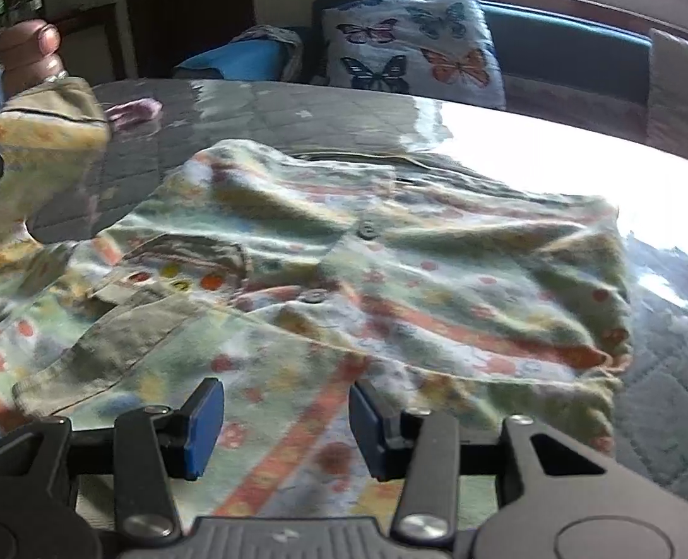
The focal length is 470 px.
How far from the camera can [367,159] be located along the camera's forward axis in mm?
387

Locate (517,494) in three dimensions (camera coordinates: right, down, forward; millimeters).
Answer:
(30, 35, 68)

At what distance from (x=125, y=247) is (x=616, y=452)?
291 millimetres

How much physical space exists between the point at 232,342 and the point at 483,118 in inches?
15.91

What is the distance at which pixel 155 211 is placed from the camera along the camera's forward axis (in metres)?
0.308

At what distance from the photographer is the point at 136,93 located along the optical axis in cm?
60.3

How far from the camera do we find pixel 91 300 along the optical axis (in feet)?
0.745

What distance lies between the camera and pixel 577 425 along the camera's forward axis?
6.33 inches

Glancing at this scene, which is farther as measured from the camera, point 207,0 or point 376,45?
point 207,0

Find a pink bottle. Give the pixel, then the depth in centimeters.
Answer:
(30, 51), 39.6 centimeters

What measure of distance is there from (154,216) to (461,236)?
20.5 cm

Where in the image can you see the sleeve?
(46,123)

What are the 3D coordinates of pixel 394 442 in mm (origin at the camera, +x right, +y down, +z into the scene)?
(11, 33, 92)

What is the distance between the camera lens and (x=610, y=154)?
16.53 inches

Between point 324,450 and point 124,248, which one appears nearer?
point 324,450

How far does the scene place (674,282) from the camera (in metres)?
0.255

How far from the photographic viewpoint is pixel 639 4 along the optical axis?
170.1 cm

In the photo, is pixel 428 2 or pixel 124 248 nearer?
pixel 124 248

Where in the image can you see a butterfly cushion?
[412,48]

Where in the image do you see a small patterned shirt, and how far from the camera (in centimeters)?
(349,281), 24.9 centimeters

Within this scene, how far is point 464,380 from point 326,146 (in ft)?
0.923
